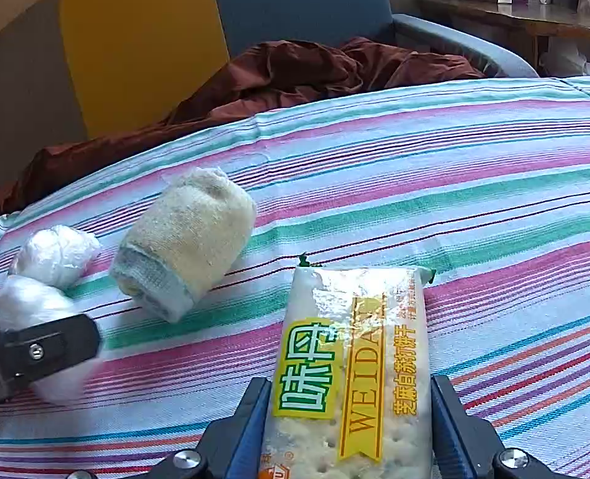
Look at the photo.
Q: Not the pixel distance, the real one: how far is the spot at <42, 126> from the spot at <486, 233> (cm)? Don't use digits.
A: One hundred centimetres
Q: Does the camera see the rumpled maroon cloth near <301, 77> from a shorter distance than the cracker packet near <350, 398>?
A: No
Q: Which object, the chair near <227, 10> or the spot at <486, 233>, has more distance to the camera?
A: The chair near <227, 10>
Q: depth from camera for the spot at <237, 311>
Answer in cm. Don't use digits.
A: Sixteen centimetres
Q: Work out how far the spot at <362, 83> is from the camera's viewpoint. Answer in cm. Don't use digits.
A: Fifty-one centimetres
Q: How far off is the spot at <42, 126> from whoever took this picture (cm)? Don't use digits.
A: Seventy-seven centimetres
Q: Tell me the distance from the viewpoint to the spot at <455, 89>. Answer in cm. Don't use digits.
A: Thirty-two centimetres
